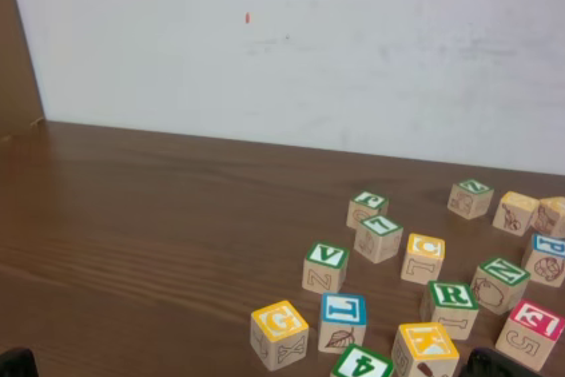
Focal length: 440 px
the yellow block seen at 279,321 breadth: 2.8 cm
